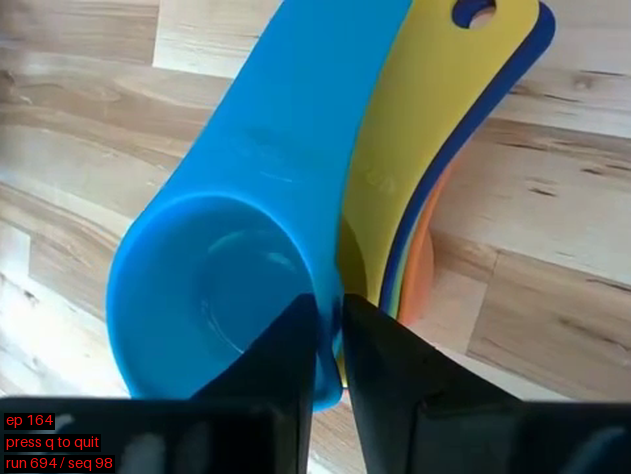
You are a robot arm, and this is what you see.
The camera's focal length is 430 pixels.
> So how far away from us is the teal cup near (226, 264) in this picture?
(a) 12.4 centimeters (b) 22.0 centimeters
(a) 12.4 centimeters
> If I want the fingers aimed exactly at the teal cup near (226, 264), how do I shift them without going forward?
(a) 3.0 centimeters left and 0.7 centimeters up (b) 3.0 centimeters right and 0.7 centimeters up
(a) 3.0 centimeters left and 0.7 centimeters up
